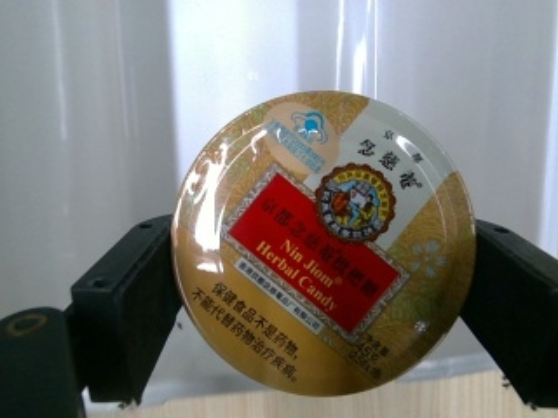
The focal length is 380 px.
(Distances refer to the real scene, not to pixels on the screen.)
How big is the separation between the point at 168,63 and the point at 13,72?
8.5cm

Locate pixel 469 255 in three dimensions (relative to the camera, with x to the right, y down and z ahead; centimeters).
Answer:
(4.2, 1.0, 8.4)

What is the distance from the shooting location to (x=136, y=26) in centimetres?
21.3

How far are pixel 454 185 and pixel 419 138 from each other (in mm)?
13

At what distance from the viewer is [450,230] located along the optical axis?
0.082 metres

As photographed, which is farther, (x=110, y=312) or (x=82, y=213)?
(x=82, y=213)

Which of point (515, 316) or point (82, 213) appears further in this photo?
point (82, 213)

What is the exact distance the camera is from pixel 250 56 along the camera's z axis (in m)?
0.223

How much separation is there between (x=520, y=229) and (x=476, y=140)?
0.239 ft

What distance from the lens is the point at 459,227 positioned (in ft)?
0.271

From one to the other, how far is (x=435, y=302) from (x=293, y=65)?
18.1 cm

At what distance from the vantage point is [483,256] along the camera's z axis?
0.086 metres

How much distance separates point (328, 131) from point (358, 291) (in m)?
0.035

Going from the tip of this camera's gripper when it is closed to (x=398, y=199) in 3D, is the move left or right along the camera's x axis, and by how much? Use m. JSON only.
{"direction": "right", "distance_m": 0.017}

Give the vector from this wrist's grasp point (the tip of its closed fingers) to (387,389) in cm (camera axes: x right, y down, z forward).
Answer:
(7.0, 12.2, 16.0)

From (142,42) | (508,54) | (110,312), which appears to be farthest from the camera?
(508,54)

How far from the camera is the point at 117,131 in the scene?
0.221 m

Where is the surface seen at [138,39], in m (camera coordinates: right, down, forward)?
(-0.080, -0.097, 0.214)

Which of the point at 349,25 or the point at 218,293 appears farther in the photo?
the point at 349,25

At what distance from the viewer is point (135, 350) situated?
71mm

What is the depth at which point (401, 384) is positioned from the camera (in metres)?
0.273

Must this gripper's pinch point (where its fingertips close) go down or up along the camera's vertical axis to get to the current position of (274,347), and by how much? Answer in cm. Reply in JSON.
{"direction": "down", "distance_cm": 2.2}

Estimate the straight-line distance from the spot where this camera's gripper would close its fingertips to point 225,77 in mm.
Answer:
146

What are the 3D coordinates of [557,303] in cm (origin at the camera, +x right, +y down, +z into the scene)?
(4.8, 1.7, 6.6)

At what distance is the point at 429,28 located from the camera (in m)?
0.233

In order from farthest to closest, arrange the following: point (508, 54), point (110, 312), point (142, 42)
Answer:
point (508, 54) → point (142, 42) → point (110, 312)
